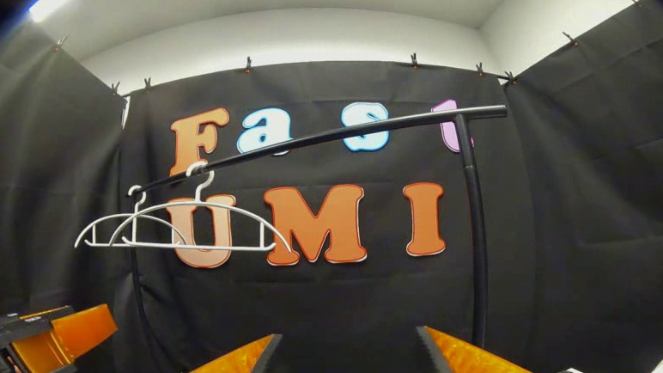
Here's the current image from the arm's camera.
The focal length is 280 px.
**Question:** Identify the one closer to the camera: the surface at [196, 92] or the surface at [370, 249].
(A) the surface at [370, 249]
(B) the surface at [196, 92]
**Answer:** A

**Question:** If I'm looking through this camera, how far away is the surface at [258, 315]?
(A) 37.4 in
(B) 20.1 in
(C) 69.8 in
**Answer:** A

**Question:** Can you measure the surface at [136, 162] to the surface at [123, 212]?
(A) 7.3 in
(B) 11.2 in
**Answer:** B

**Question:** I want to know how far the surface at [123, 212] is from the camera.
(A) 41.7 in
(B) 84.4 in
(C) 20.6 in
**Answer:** A

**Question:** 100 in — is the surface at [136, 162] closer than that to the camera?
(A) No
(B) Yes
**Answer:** B

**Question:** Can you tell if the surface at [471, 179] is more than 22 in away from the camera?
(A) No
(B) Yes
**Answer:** A

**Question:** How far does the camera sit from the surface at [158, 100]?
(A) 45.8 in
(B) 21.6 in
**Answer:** A

